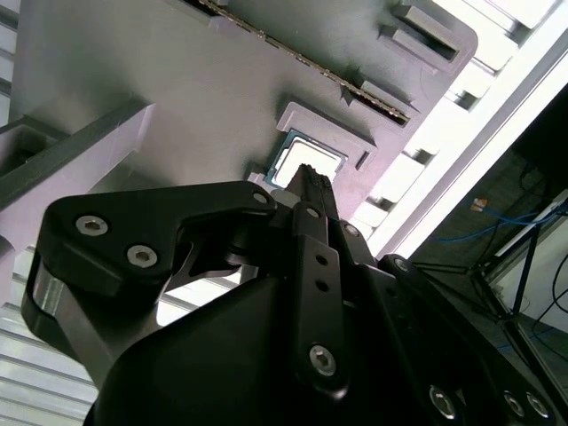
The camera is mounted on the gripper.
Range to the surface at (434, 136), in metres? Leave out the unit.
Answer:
0.213
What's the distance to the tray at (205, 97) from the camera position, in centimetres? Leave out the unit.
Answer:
19.9
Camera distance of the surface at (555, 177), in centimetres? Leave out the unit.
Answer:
108.3
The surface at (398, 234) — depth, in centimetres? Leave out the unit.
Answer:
25.3
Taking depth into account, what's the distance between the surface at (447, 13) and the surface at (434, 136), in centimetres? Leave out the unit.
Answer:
6.7
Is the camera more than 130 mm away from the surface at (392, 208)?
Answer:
yes
